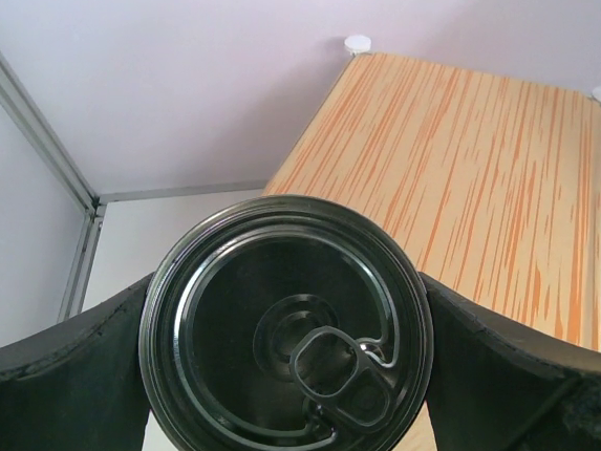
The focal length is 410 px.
**Question:** What is the depth value of the point at (284, 191)? (Unit: m) Format: JSON
**Answer:** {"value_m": 0.408}

**Question:** Tell me how far it is between the point at (339, 119) and the point at (508, 309). (Unit: m) Format: JSON
**Answer:** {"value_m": 0.272}

**Question:** Estimate the camera's range to the point at (329, 288). (Unit: m) Format: JSON
**Answer:** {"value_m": 0.119}

